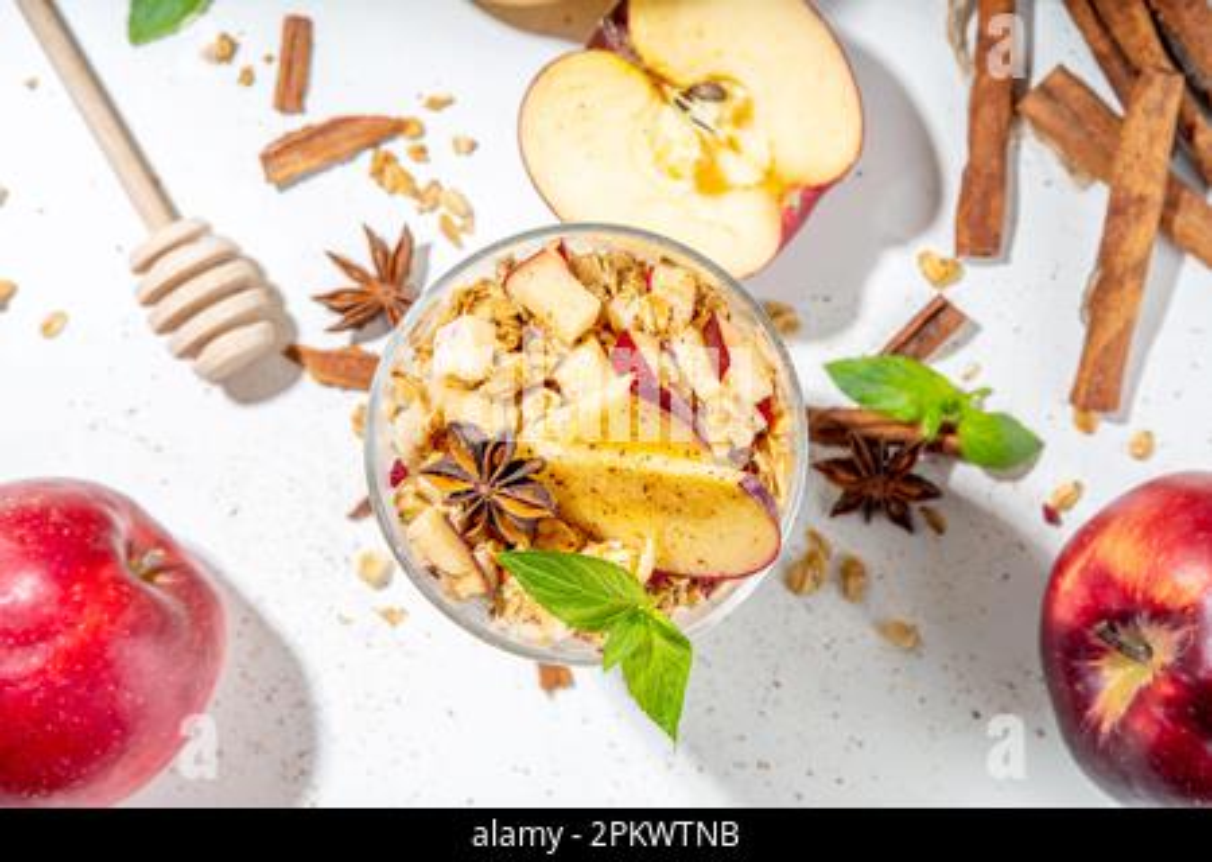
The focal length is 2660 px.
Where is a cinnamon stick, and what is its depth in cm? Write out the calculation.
Location: (1127, 238)
Endpoints: (1092, 410), (1162, 71)
Apparent size = sqrt((1162 - 1092)^2 + (410 - 71)^2) = 346 px
Real size ≈ 7.4 cm
Distance = focal length * real size / apparent size = 2660 * 7.4 / 346 = 56.9 cm
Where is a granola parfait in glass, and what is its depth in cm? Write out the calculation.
Location: (583, 432)
Endpoints: (367, 453), (798, 410)
Apparent size = sqrt((798 - 367)^2 + (453 - 410)^2) = 433 px
Real size ≈ 8.5 cm
Distance = focal length * real size / apparent size = 2660 * 8.5 / 433 = 52.2 cm
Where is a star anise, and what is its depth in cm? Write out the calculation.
Location: (491, 486)
Endpoints: (448, 445), (534, 529)
Apparent size = sqrt((534 - 448)^2 + (529 - 445)^2) = 120 px
Real size ≈ 2.3 cm
Distance = focal length * real size / apparent size = 2660 * 2.3 / 120 = 51.0 cm
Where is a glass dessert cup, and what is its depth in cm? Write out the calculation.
Location: (432, 321)
Endpoints: (378, 515), (777, 338)
Apparent size = sqrt((777 - 378)^2 + (515 - 338)^2) = 436 px
Real size ≈ 8.8 cm
Distance = focal length * real size / apparent size = 2660 * 8.8 / 436 = 53.7 cm
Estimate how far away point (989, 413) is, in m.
0.58
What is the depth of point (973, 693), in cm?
58.2
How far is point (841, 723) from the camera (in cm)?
58.0
